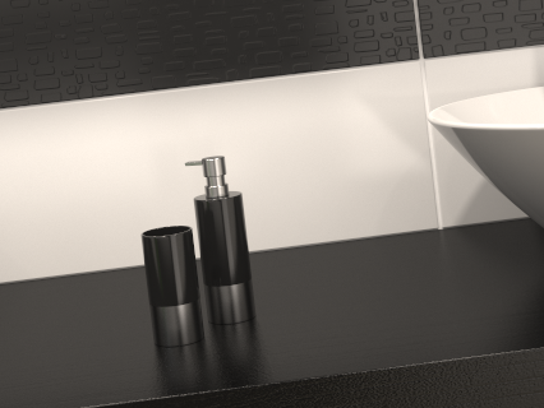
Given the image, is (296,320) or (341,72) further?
(341,72)

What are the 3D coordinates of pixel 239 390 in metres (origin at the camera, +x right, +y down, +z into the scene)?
(-0.03, 0.19, 1.21)

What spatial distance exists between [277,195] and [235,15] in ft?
0.98

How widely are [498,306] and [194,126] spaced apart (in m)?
0.63

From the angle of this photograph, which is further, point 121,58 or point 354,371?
point 121,58

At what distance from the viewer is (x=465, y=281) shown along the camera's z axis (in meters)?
1.54

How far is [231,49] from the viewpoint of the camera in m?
1.81

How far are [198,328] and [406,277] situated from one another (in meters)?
0.34

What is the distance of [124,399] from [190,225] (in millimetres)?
660

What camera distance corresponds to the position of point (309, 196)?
1.86m

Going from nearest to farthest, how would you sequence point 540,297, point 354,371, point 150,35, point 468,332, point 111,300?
point 354,371 < point 468,332 < point 540,297 < point 111,300 < point 150,35

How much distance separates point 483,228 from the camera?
185 cm

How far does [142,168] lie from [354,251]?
36 cm

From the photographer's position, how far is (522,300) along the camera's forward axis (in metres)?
1.42

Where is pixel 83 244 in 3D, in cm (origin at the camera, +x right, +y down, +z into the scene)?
(-30, 6, 184)

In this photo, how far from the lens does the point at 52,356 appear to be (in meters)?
1.40

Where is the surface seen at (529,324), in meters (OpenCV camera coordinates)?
(0.29, 0.13, 1.32)

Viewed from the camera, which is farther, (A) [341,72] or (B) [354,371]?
(A) [341,72]

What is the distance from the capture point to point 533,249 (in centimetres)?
168

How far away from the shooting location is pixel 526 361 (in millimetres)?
1236

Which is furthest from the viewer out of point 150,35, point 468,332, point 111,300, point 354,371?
point 150,35

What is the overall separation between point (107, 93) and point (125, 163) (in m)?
0.12

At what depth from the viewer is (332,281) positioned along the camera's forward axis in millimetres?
1618
